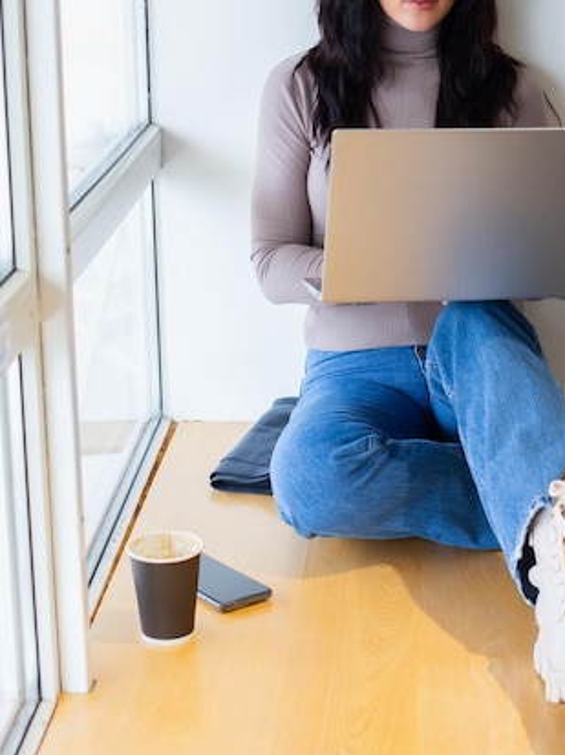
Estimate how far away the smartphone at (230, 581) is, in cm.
188.5
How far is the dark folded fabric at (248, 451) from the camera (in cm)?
219.9
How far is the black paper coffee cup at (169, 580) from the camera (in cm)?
172.8
